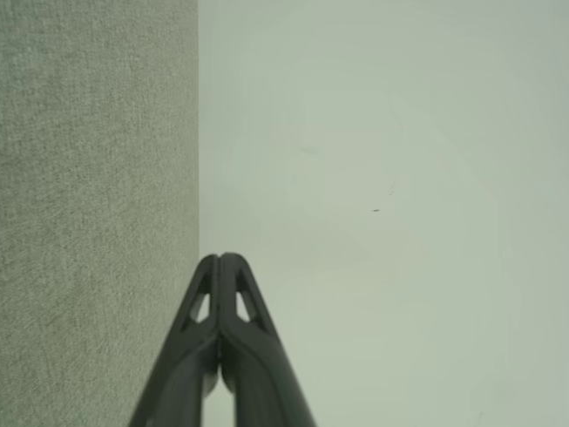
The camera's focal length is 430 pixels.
Now determine: the spot at (x=181, y=135) or the spot at (x=260, y=231), which is farther from the camera? the spot at (x=260, y=231)
Now determine: the spot at (x=90, y=181) or the spot at (x=97, y=410), which is farther from the camera? the spot at (x=97, y=410)
Report the depth value at the spot at (x=511, y=302). Give it in centimeters. ~57 cm
Give the depth of the spot at (x=267, y=144) relative to the camera. Give it in centimeters. ~53 cm
What's the depth of the spot at (x=465, y=332) in this frame? Give it in centimeters. ~58 cm
Based on this photo, what's the distance between the spot at (x=97, y=410) and the spot at (x=181, y=135)? Give it in centimeters. ~20 cm
how far is it the spot at (x=267, y=144) to the spot at (x=90, y=181)
Give it in centimeters. ~37 cm
